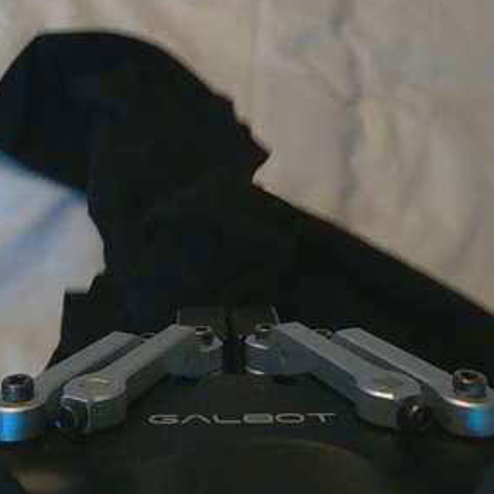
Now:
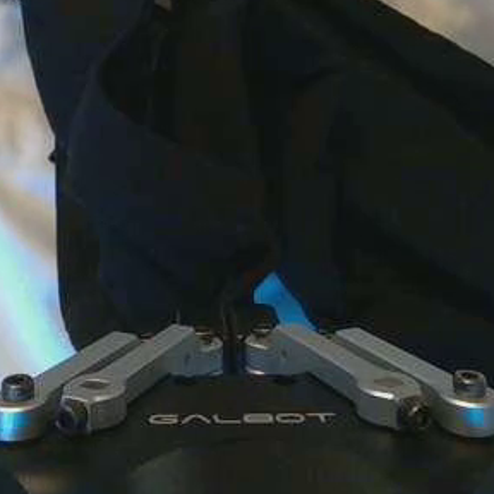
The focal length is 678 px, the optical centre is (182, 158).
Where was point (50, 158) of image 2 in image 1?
hidden
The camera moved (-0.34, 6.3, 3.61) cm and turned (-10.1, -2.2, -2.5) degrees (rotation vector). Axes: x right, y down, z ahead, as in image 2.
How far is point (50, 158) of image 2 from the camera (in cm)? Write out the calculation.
In image 1: hidden, so can't triangulate
Depth by eye: about 35.9 cm
